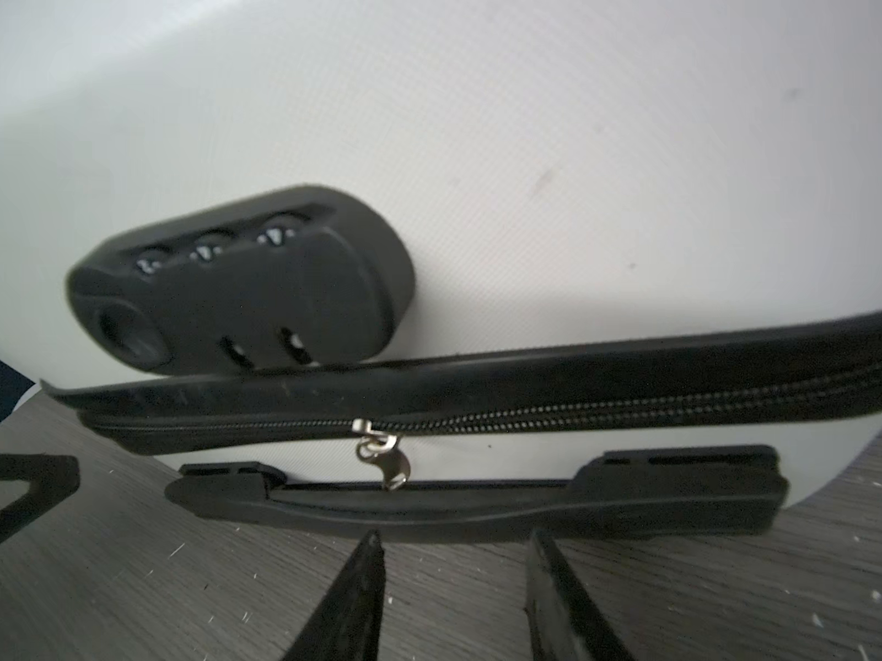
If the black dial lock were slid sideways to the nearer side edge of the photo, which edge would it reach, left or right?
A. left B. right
A.
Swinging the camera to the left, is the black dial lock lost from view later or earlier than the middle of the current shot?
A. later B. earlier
A.
